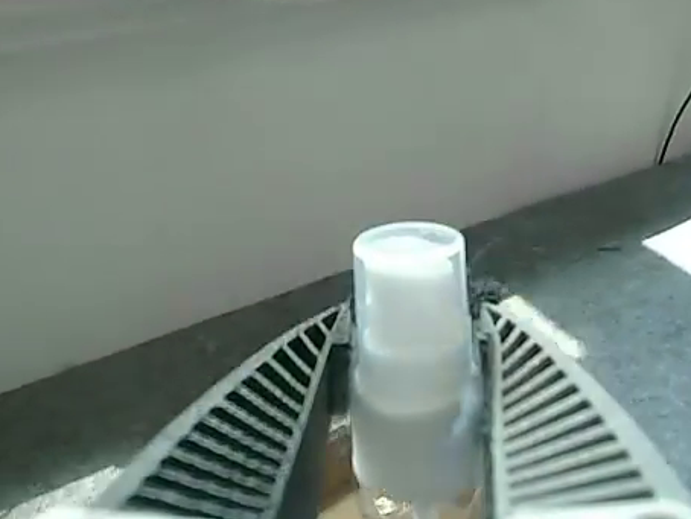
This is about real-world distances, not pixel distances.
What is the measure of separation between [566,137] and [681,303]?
201 millimetres

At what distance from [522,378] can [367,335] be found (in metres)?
0.029

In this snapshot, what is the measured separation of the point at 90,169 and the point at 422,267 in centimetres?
38.6

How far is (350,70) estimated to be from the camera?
0.505 meters

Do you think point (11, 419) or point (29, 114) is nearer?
point (29, 114)

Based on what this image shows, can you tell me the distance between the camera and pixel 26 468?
1.453ft

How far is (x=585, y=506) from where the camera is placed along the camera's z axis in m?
0.083

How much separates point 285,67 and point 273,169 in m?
0.077

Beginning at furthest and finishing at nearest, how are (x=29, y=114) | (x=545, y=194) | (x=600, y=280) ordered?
(x=545, y=194)
(x=600, y=280)
(x=29, y=114)

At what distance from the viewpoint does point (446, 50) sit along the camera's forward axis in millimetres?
534

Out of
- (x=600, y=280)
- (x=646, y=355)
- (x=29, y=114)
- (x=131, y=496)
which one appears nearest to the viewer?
(x=131, y=496)

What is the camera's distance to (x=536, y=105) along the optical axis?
60.6 centimetres

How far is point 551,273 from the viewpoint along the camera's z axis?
564mm

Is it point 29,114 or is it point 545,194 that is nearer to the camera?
point 29,114

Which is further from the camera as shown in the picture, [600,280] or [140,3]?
[600,280]

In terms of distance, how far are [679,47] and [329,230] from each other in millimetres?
402

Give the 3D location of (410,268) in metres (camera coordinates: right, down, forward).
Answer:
(0.011, 0.002, 0.118)

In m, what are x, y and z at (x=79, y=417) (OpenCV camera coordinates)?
(-0.175, 0.104, 0.473)

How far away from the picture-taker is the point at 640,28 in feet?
2.032

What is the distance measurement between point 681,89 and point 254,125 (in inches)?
18.19

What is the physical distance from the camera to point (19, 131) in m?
0.425

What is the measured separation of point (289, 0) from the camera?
453 millimetres

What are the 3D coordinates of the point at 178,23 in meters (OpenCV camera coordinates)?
(-0.105, -0.149, 0.433)
